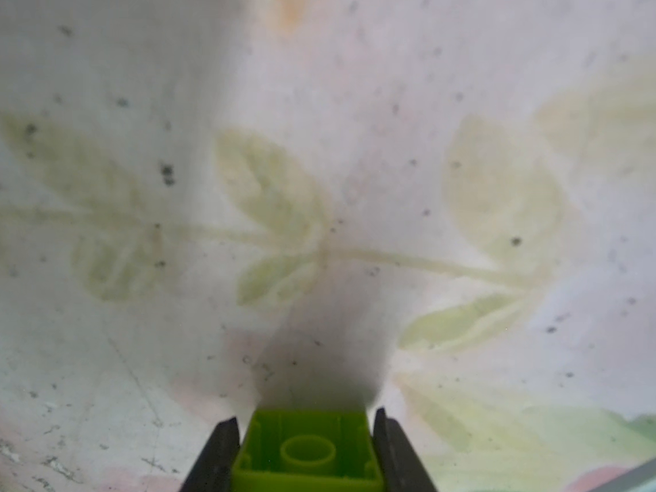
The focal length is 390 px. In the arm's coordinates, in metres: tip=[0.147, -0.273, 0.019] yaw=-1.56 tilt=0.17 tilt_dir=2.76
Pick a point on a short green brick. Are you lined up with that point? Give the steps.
Short green brick: pixel (307, 486)
Spot straight below the gripper: (304, 444)
Offset right in the image ~ 0.002 m
Offset up in the image ~ 0.012 m (measured parallel to the ground, though from here the point appears below the landing spot)
Image right, in the arm's axes = (cos(yaw), sin(yaw)) = (cos(-1.56), sin(-1.56)) = (0.011, -1.000)
Image up, in the arm's axes = (-sin(yaw), cos(yaw)) = (1.000, 0.011)
Move = offset right * image right + offset up * image up = 0.002 * (0.011, -1.000) + 0.012 * (1.000, 0.011) = (0.012, -0.002) m
New position = tip + move = (0.147, -0.273) + (0.012, -0.002) = (0.159, -0.275) m
Distance to move = sqrt(0.012**2 + (-0.002)**2) = 0.012 m
Lined up (within 0.02 m)? 0.012 < 0.02, so yes
